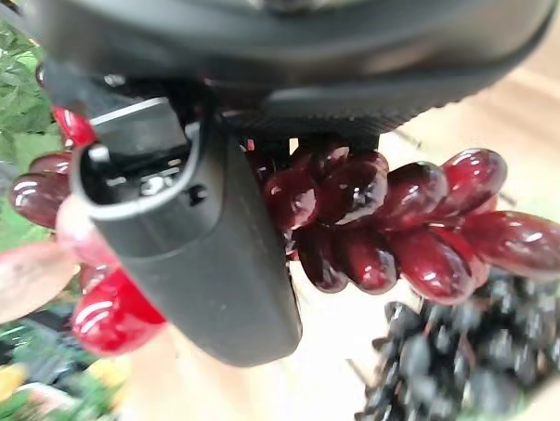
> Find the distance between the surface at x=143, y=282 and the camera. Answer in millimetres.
The surface at x=143, y=282 sits 63 mm from the camera.
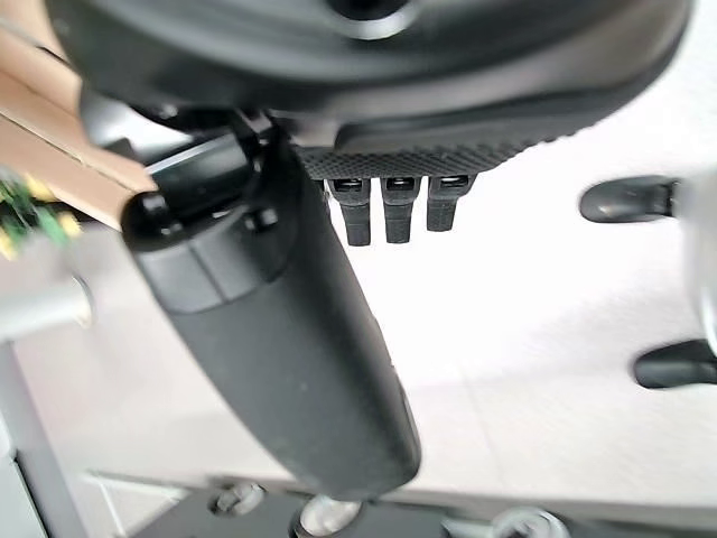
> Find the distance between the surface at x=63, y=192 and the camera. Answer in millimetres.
The surface at x=63, y=192 sits 407 mm from the camera.
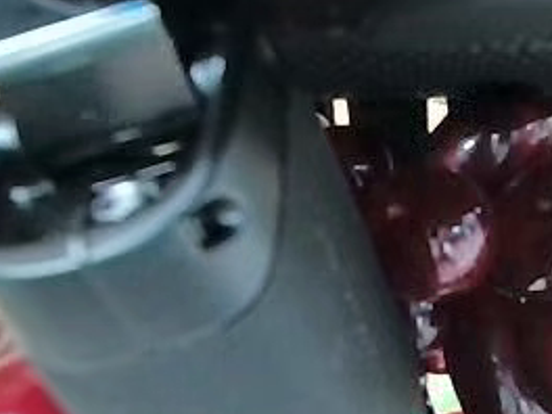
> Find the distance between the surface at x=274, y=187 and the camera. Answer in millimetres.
The surface at x=274, y=187 sits 59 mm from the camera.
